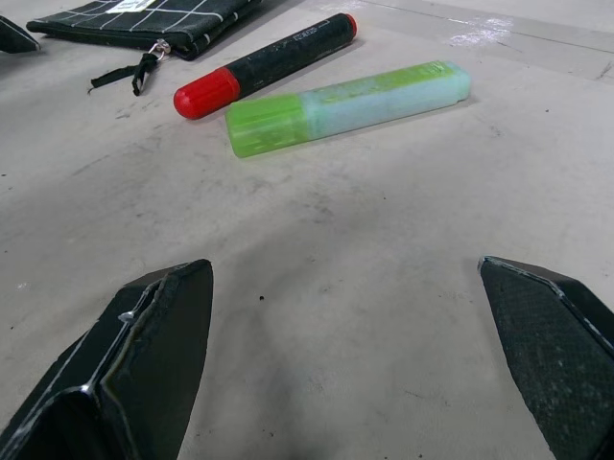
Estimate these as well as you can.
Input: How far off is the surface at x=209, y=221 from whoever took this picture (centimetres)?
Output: Looks like 13.8 cm.
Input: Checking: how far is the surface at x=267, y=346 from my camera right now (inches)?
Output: Depth: 4.0 in.
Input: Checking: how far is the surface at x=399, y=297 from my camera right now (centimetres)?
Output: Roughly 10.6 cm.
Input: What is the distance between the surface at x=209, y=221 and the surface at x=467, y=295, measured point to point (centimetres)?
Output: Estimated: 8.8 cm.
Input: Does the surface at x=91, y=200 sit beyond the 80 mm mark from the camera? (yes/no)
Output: yes
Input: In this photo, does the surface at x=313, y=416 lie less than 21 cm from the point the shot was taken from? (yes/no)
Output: yes
